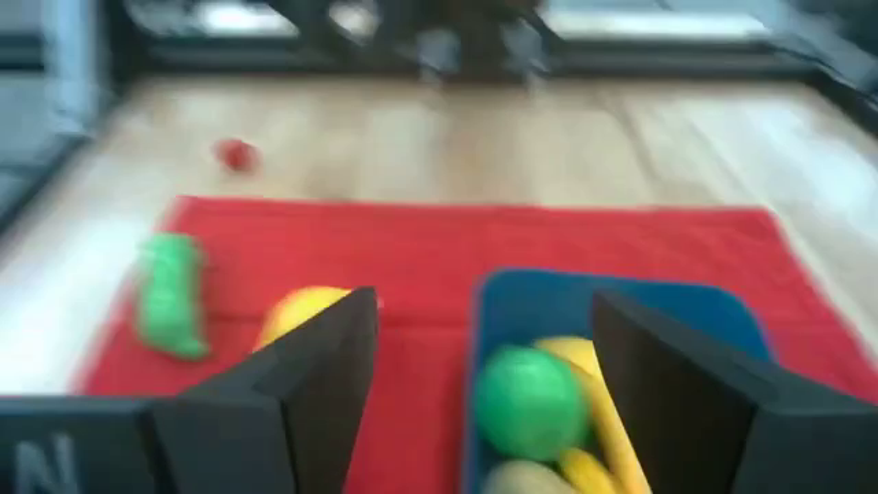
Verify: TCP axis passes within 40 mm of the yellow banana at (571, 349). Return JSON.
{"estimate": false}
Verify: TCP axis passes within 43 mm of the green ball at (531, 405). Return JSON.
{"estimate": false}
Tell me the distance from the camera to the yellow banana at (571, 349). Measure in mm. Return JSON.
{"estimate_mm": 219}
